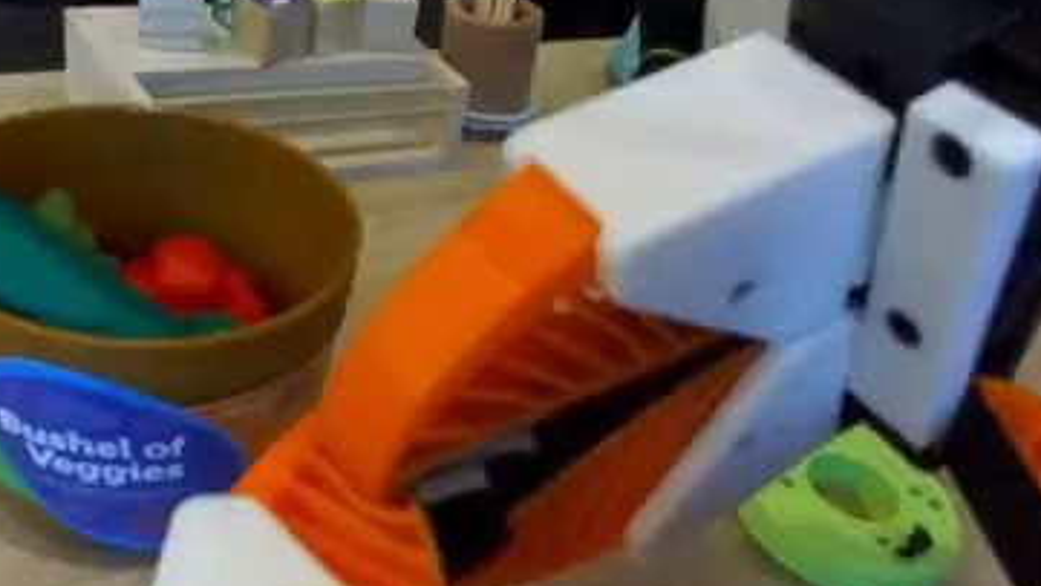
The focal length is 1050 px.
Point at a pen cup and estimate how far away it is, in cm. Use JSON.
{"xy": [491, 47], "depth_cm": 60.8}
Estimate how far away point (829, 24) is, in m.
0.17
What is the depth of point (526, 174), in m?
0.15
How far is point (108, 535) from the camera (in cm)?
32.9
